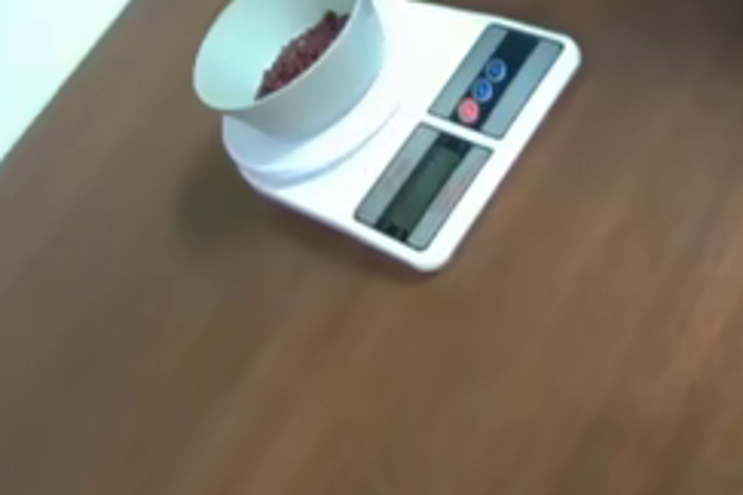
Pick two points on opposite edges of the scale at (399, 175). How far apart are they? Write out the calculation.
True span ≈ 15.3 cm
Opposite edges: (317, 219), (458, 9)
Apparent span = √((458 − 317)² + (219 − 9)²) = 253 px
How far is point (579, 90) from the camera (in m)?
0.543
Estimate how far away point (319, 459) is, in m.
0.484
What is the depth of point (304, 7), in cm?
62.1
